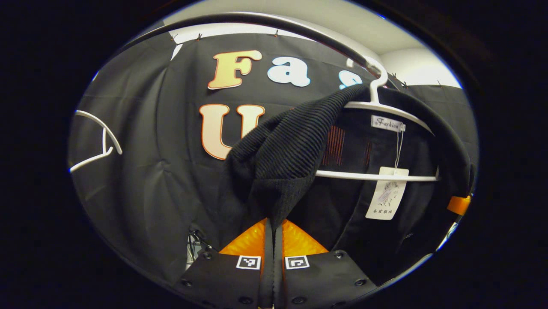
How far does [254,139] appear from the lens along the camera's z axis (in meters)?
0.168

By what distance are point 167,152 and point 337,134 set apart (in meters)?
0.820

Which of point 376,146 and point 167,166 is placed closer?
point 376,146

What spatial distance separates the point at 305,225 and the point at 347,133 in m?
0.156

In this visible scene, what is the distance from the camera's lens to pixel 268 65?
0.611 m

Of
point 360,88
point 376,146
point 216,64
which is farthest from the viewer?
point 216,64

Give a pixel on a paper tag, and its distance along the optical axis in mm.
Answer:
[387,193], 142 mm

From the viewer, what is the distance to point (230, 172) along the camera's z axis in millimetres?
178

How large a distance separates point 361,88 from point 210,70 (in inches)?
31.07

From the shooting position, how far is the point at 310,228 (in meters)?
0.172

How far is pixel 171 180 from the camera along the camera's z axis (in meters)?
0.635

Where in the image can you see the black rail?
(275, 23)

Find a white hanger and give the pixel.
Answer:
(376,103)

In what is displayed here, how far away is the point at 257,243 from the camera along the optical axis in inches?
3.36

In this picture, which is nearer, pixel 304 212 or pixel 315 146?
pixel 315 146

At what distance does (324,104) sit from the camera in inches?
4.76

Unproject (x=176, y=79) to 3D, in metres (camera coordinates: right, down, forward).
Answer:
(-0.586, -0.526, 0.524)

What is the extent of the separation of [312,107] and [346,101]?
39mm

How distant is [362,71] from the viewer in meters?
0.649

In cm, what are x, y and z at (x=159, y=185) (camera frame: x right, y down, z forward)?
(-64.7, 18.0, 55.3)

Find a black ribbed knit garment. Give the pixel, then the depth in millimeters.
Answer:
(282, 150), 133 millimeters
